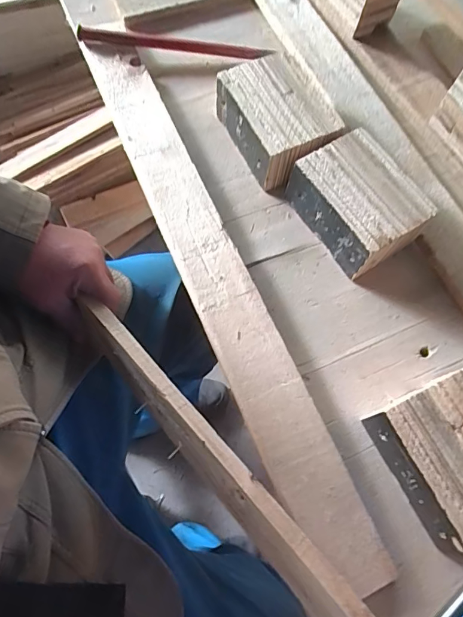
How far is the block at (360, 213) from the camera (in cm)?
45.2
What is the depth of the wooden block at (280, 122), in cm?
48.2
